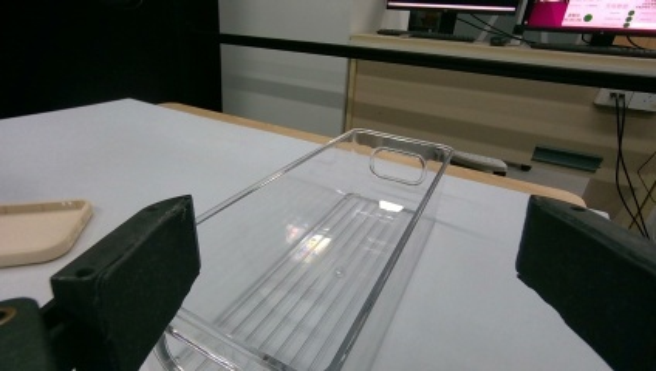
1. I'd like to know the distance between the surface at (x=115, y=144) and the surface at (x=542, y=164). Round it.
Straight line: 5 feet.
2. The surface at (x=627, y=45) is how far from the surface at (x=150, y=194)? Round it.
About 6 feet.
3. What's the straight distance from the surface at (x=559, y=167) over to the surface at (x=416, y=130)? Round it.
About 2 feet apart.
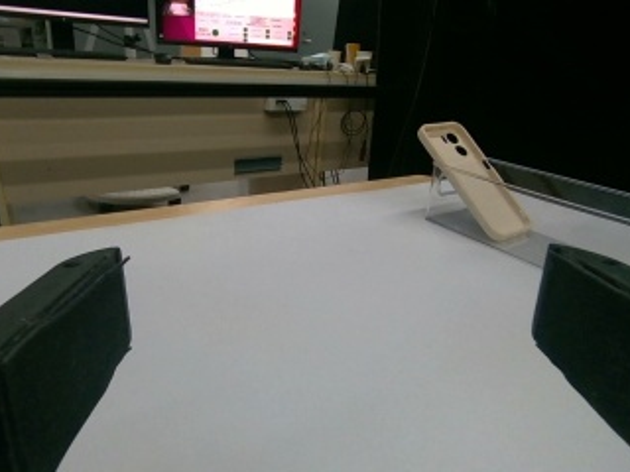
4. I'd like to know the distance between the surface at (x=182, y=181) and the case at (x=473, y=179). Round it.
Straight line: 4 feet.
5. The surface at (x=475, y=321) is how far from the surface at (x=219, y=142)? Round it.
About 5 feet.
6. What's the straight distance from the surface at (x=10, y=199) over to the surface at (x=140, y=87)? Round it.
About 2 feet apart.
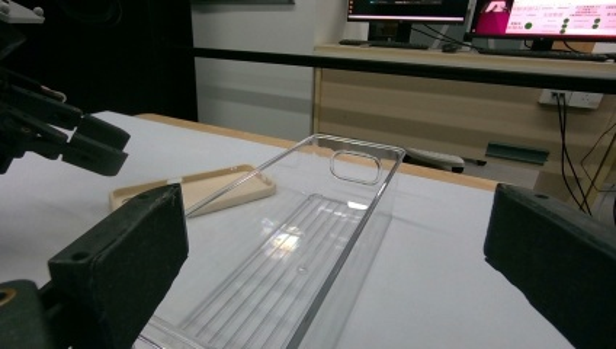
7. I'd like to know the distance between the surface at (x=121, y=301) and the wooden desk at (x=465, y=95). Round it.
Straight line: 5 feet.
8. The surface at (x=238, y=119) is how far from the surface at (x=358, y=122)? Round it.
About 2 feet.
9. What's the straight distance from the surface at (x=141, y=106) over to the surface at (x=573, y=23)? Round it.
About 6 feet apart.
